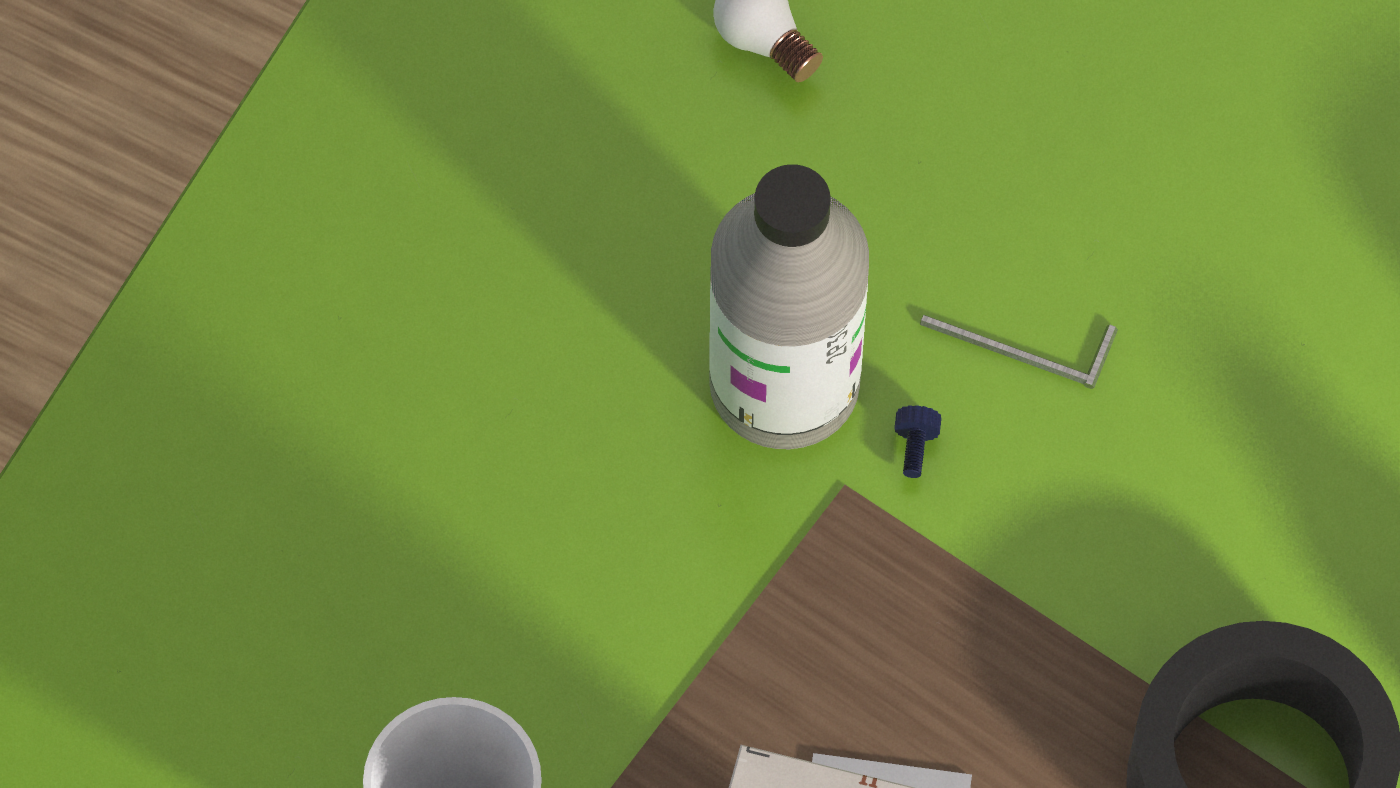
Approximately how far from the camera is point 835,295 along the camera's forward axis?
2.07 m

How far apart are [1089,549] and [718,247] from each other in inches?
8.46

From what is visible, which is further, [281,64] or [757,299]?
[281,64]

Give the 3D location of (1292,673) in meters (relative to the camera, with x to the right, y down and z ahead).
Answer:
(0.240, 0.113, 2.106)

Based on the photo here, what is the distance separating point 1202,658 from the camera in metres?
2.09

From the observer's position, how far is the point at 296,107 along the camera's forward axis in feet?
7.39

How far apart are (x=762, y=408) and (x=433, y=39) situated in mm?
243

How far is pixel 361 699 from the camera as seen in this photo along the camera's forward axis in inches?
84.20

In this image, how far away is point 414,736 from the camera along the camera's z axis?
2.04 m

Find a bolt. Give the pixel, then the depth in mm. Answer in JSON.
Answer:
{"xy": [916, 434], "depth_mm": 2174}

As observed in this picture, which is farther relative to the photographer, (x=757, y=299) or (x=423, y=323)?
(x=423, y=323)

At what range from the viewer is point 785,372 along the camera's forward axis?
2.12 metres

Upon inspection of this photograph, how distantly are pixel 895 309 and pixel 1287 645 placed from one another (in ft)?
0.78

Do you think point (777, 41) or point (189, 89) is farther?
point (189, 89)

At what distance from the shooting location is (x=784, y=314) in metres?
2.07

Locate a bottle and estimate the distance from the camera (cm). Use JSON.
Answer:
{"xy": [787, 311], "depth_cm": 207.2}

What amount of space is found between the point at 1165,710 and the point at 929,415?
0.17 metres

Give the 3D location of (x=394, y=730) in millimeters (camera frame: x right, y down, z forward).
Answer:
(-119, 131, 2019)

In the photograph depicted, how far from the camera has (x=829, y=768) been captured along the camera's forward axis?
1938 millimetres
